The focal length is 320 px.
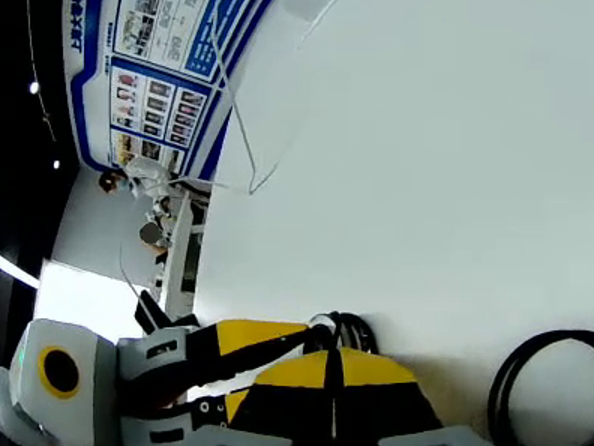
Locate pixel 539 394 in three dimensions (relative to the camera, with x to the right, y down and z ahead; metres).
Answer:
(0.068, 0.052, 0.062)

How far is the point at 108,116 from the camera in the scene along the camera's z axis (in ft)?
9.661

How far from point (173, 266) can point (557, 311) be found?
2.108m

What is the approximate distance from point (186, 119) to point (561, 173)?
339.2cm

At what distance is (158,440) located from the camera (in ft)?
0.429

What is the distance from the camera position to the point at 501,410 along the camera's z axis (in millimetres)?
70

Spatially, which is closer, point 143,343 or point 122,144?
point 143,343

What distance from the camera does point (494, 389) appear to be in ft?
0.249

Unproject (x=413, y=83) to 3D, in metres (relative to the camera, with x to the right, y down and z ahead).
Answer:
(0.063, -0.077, 0.154)

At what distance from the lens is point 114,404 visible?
14.3cm

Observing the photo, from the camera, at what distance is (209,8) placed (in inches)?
74.79

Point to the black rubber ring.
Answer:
[341,328]

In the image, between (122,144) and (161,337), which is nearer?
(161,337)

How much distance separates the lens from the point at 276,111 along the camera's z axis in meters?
0.409

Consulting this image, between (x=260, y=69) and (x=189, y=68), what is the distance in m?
2.216

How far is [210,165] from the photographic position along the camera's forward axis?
377.4 centimetres

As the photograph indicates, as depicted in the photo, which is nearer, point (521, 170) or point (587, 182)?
point (587, 182)

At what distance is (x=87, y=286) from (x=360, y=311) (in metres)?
4.378
